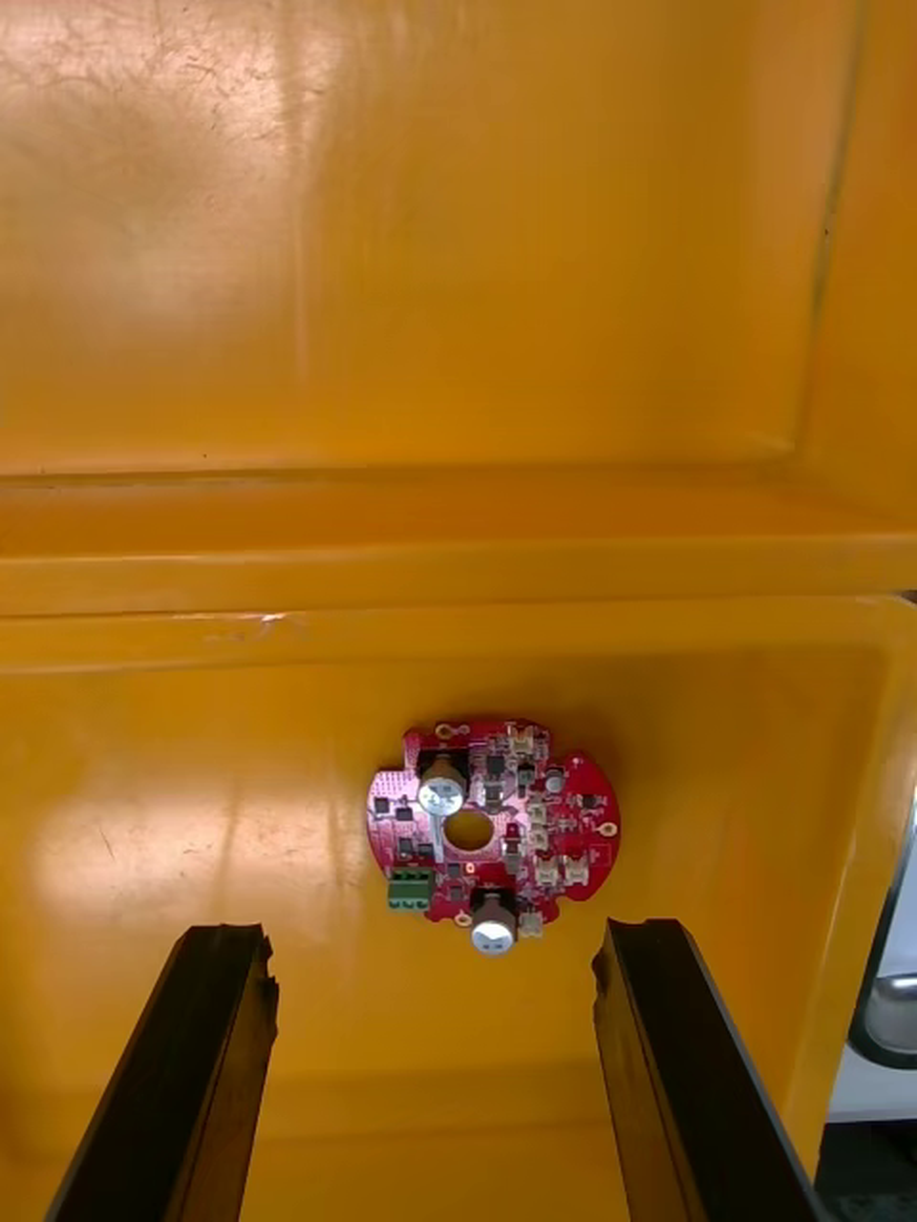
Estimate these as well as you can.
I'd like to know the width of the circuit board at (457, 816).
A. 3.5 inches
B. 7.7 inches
A
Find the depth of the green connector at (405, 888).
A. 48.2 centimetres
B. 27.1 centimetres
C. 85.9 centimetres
B
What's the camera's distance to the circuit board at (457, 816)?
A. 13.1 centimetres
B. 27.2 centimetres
B
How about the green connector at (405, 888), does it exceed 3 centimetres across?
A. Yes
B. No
B
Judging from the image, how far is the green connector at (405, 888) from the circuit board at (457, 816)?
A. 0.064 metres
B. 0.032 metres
B
